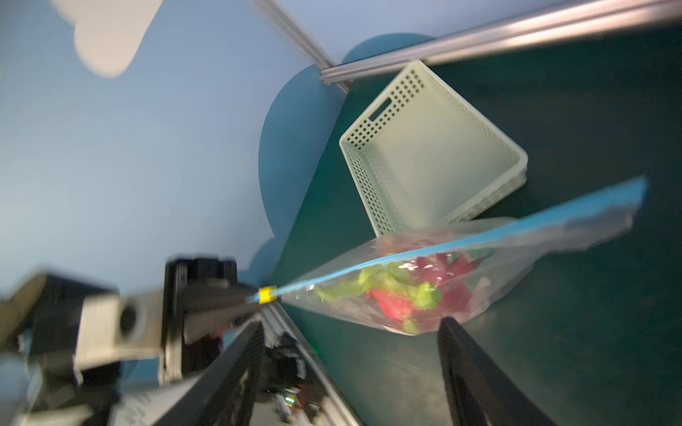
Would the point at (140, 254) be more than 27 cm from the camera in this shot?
Yes.

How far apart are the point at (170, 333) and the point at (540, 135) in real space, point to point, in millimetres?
549 mm.

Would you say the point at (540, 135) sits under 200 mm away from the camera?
No.

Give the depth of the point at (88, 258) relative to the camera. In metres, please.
0.53 m.

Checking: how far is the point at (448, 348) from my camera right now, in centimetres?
9 cm.

